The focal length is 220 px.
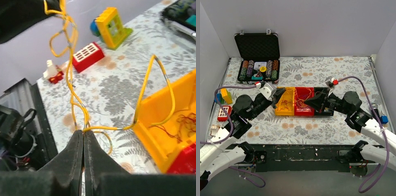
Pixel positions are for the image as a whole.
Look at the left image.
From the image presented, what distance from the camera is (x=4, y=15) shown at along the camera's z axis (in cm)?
18.7

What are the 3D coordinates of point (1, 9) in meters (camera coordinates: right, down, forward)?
(-0.081, -0.074, 0.180)

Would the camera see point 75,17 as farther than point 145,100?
Yes

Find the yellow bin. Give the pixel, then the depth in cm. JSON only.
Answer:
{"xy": [169, 144], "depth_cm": 41.6}

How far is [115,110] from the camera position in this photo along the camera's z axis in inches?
20.80

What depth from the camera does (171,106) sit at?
43.9cm

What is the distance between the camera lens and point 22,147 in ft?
1.66

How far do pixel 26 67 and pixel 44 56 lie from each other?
0.07m

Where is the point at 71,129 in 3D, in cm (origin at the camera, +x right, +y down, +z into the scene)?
(-6.6, 8.0, 54.5)

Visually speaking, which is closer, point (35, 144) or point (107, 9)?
point (35, 144)

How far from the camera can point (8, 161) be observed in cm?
54.9

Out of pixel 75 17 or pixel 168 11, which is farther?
pixel 75 17

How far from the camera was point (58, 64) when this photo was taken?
0.80 m

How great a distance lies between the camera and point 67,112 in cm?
59.2

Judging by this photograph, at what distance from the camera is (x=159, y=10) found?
0.73 meters

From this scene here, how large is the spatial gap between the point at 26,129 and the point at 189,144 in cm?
44.2

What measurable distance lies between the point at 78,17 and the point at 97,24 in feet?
0.48

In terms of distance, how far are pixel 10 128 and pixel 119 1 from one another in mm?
567
